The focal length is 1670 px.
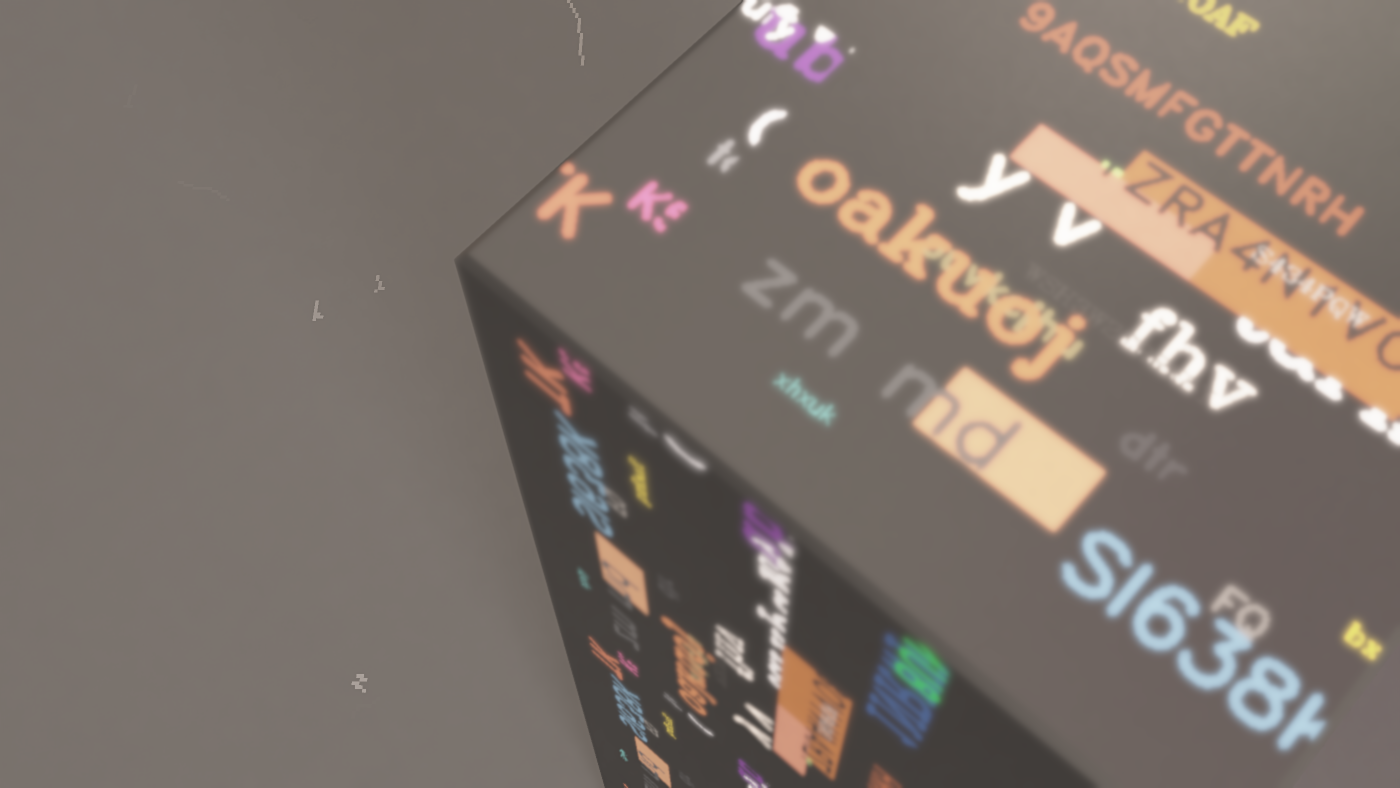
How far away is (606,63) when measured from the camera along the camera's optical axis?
0.382 meters

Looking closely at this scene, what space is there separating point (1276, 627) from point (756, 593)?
4.1 centimetres

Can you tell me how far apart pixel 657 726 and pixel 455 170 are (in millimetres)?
192

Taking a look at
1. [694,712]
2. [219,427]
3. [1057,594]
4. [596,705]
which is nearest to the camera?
[1057,594]

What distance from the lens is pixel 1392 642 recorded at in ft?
0.372

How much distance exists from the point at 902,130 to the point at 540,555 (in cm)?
7.3

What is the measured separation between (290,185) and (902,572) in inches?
11.03

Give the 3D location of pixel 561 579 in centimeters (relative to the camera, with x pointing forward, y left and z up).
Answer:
(18.6, 1.5, -2.1)

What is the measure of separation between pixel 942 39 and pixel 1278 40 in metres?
0.027

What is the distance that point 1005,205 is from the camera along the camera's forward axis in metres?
0.129

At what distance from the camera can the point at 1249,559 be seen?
116mm

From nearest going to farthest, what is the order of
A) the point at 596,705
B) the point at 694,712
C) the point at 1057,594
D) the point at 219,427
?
1. the point at 1057,594
2. the point at 694,712
3. the point at 596,705
4. the point at 219,427

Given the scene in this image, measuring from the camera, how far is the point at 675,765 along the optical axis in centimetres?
21.9

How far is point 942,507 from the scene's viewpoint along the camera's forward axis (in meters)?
0.118

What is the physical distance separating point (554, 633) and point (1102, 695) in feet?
0.719

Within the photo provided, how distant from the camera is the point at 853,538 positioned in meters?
0.117

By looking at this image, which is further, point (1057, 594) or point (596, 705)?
point (596, 705)

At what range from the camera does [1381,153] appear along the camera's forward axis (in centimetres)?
13.0

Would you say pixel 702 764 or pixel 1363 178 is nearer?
pixel 1363 178

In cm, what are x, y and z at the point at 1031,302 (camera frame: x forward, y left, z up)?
(12.5, -2.5, 0.7)

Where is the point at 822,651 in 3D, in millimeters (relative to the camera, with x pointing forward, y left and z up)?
(133, -10, -20)

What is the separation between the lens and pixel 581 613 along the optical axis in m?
0.191
